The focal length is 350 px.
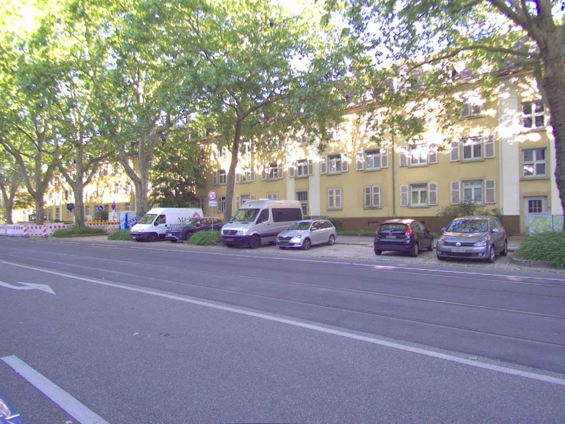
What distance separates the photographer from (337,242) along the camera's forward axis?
21.4m

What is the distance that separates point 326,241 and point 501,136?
46.2 feet

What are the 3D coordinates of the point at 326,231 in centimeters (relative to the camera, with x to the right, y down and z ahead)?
(237, 102, 1914)

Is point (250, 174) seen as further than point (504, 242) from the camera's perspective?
Yes

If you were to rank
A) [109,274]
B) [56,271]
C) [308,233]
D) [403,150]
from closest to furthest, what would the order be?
[109,274], [56,271], [308,233], [403,150]

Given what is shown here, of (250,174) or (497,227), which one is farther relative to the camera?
(250,174)

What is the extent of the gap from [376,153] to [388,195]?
3643 mm

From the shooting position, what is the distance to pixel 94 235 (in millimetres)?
33282

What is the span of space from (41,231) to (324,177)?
93.0ft

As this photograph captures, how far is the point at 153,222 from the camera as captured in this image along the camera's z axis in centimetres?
2395

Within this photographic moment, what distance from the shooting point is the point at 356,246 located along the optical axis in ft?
62.7

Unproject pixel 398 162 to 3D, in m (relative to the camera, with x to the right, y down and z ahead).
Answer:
(8.83, -3.68, 27.38)

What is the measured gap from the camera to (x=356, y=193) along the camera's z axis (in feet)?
96.3

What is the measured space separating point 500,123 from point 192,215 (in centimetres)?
2201

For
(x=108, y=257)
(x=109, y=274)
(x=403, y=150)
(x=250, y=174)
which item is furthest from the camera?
(x=250, y=174)

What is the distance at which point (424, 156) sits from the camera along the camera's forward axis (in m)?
26.8

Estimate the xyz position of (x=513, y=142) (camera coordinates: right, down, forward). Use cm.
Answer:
(1456, -429, 2312)

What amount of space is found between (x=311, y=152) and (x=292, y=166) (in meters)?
2.27

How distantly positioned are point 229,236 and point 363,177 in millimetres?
14917

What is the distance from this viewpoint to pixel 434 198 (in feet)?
84.8

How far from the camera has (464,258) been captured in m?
12.4

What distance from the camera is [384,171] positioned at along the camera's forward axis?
28.1 m
